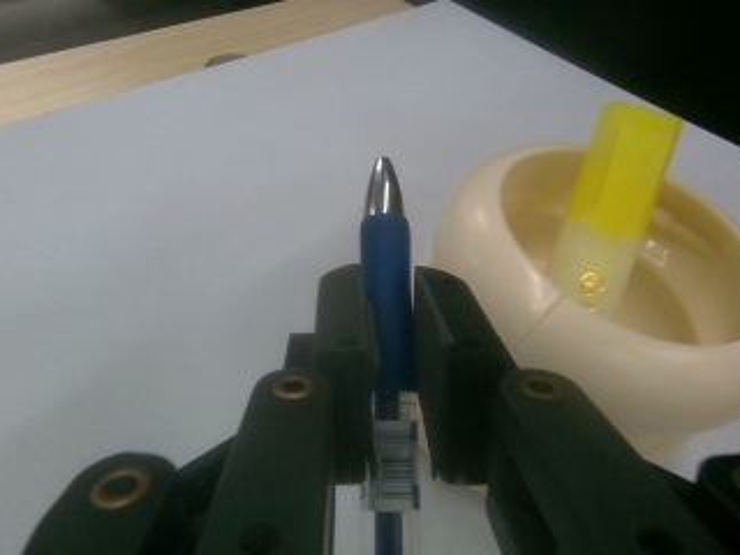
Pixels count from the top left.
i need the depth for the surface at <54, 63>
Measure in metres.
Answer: Roughly 0.349 m from the viewpoint.
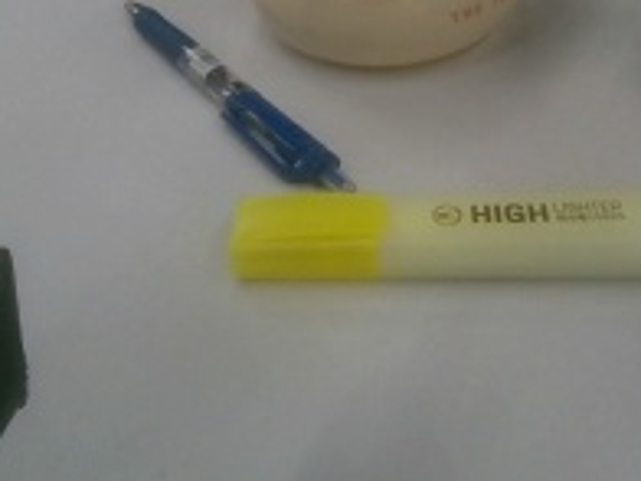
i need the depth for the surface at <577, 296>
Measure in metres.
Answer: Roughly 0.184 m from the viewpoint.
